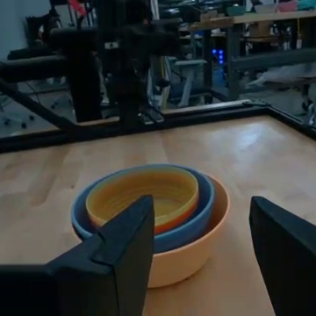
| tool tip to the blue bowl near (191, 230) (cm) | 14.5 |
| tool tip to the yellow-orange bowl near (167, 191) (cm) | 23.6 |
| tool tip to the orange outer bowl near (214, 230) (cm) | 15.5 |
